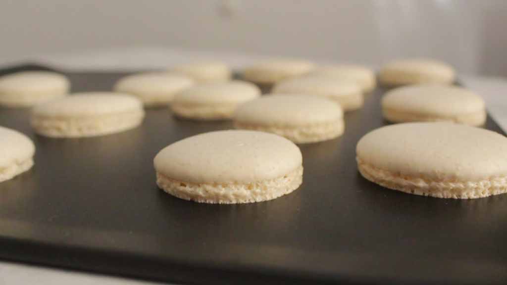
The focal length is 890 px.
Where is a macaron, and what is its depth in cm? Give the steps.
Pixel: (229, 166)
Edges: (155, 169), (301, 165)
Apparent size = √((301 − 155)² + (169 − 165)²) = 146 px
Actual size ≈ 4.1 cm
Distance from the camera = focal length × actual size ÷ apparent size = 890 × 4.1 ÷ 146 = 25.0 cm
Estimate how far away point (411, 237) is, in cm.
22.2
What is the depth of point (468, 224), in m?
0.23
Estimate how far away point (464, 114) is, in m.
0.32
